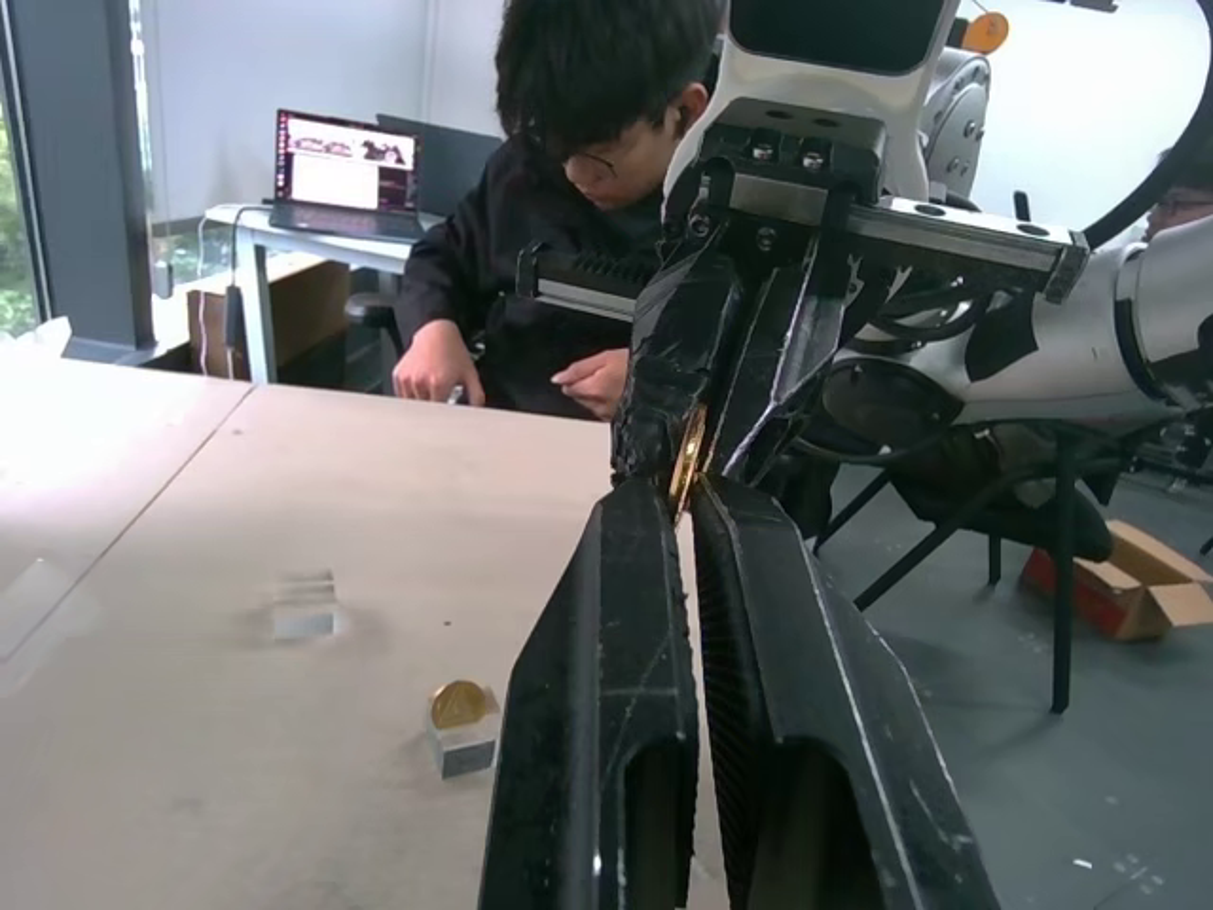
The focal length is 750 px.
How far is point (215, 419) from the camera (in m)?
0.545
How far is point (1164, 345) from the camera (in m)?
0.255
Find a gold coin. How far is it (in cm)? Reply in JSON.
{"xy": [461, 706], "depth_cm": 31.7}
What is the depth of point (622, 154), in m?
0.813
